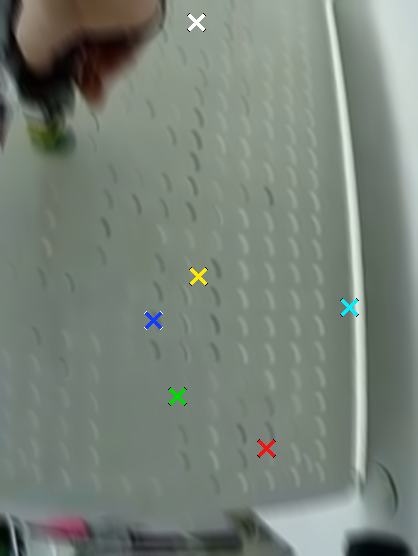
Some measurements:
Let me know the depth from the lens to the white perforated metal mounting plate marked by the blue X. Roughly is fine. 14in
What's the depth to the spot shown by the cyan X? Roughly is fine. 16in
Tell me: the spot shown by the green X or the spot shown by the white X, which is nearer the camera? The spot shown by the green X
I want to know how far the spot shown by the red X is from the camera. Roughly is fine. 14in
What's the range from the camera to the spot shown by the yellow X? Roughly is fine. 15in
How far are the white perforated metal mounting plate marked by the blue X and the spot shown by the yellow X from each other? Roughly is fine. 2in
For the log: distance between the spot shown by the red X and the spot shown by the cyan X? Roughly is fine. 6in
